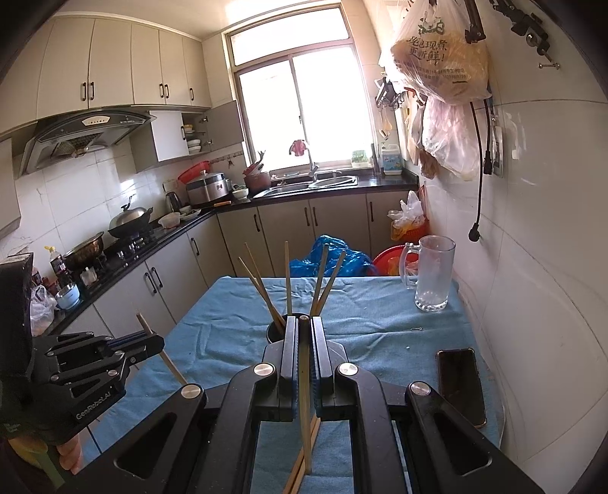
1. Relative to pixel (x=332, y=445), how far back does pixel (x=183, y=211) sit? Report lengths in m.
1.401 metres
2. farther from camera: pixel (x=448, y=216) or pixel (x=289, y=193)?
pixel (x=289, y=193)
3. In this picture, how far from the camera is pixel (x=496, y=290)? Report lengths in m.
0.440 metres
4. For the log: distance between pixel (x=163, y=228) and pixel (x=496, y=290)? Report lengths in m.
1.773 metres
